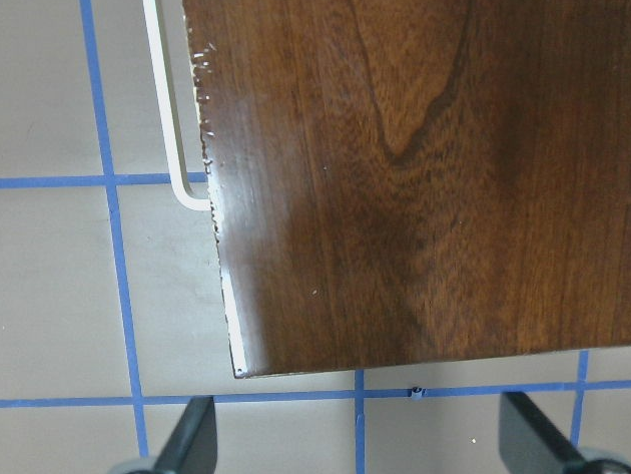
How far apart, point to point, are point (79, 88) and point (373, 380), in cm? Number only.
41.6
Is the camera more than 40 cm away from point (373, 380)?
Yes
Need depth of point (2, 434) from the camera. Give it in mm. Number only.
538
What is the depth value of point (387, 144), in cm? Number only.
24.0
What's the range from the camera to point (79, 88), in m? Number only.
0.442
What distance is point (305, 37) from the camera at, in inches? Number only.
8.9
